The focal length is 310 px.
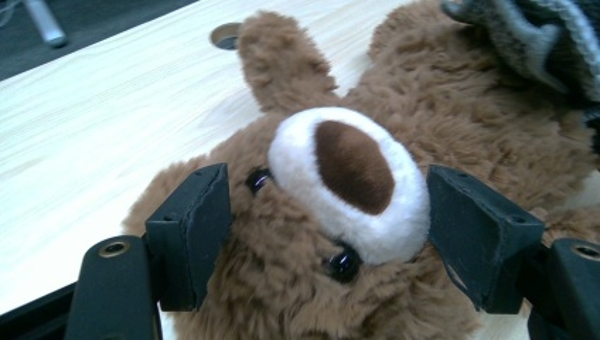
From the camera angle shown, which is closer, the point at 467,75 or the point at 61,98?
the point at 467,75

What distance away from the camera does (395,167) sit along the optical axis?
0.411 feet

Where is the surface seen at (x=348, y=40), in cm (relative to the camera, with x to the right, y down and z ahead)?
(5.2, -13.8, 32.7)

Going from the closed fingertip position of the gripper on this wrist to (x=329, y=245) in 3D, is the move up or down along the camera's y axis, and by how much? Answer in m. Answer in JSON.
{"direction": "down", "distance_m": 0.023}

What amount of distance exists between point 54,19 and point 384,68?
69.62 inches

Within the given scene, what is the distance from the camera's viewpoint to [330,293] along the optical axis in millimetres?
121

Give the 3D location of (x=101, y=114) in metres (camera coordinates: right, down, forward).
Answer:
(-0.173, -0.049, 0.265)

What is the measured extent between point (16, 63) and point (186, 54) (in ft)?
4.718

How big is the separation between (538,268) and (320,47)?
0.297m

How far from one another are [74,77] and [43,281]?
7.71 inches

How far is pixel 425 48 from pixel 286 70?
8.4 centimetres

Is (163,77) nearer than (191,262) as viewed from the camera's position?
No

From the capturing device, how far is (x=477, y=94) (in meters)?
0.168

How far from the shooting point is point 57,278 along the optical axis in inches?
7.49

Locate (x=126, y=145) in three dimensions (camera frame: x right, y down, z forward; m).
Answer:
(-0.140, -0.020, 0.247)

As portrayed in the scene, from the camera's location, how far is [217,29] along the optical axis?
1.105 ft

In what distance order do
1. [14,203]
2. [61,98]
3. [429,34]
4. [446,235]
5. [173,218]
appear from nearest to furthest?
1. [173,218]
2. [446,235]
3. [429,34]
4. [14,203]
5. [61,98]

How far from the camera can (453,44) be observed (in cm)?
17.7

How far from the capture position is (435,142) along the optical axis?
0.163 meters

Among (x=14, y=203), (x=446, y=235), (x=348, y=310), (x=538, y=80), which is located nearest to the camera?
(x=446, y=235)

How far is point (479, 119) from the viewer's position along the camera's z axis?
16.6cm

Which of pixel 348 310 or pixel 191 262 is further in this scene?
pixel 348 310

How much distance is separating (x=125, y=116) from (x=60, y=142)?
0.053m

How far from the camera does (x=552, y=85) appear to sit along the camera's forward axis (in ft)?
0.483

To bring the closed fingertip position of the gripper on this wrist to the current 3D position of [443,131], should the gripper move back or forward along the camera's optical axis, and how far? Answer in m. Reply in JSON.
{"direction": "forward", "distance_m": 0.052}

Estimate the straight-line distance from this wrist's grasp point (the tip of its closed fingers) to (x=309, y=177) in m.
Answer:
0.019

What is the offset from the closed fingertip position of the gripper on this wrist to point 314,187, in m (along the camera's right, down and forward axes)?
(-0.003, 0.000, 0.016)
